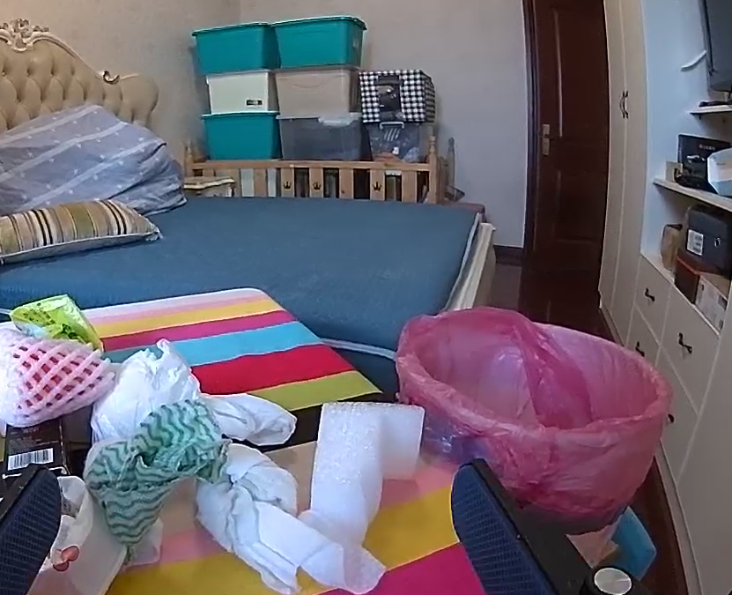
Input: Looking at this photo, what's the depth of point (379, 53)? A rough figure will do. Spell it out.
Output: Four hundred one centimetres.
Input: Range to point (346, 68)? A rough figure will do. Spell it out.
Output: Three hundred thirty-one centimetres.
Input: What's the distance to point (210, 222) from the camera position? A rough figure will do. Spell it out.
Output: One hundred ninety-three centimetres.
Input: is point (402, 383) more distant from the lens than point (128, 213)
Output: No.
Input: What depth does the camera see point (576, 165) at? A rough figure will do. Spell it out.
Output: Three hundred sixty-seven centimetres.
